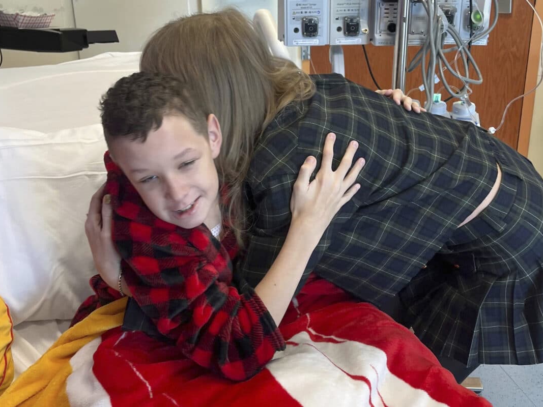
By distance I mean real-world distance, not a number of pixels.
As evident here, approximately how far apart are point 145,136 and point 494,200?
68 cm

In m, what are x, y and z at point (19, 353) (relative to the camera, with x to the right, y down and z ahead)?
(-0.50, 0.30, 1.07)

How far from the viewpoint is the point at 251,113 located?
988 millimetres

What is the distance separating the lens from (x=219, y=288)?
0.91 metres

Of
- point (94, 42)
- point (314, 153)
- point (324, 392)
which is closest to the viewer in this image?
point (324, 392)

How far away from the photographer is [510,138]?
2947mm

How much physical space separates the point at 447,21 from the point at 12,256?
1.51 m

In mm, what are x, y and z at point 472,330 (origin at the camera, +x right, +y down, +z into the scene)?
(416, 264, 1118)

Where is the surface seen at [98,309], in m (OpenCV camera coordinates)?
(-0.33, 0.20, 1.04)

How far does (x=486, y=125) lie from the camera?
3.00 metres

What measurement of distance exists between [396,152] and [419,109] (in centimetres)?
20

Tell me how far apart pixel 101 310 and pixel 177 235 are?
261 mm

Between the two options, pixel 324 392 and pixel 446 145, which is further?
pixel 446 145

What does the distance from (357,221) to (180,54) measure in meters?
0.45

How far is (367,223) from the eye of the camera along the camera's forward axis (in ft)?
3.44

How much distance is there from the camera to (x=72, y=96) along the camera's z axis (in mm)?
1686

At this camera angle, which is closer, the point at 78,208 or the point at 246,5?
the point at 78,208

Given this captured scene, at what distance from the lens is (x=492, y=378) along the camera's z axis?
169 centimetres

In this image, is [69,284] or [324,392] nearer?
[324,392]

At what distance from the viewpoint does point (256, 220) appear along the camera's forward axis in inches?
40.1

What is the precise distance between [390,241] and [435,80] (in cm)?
130

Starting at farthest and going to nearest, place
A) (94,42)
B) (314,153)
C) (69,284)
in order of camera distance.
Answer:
(94,42)
(69,284)
(314,153)

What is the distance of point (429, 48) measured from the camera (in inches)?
71.2
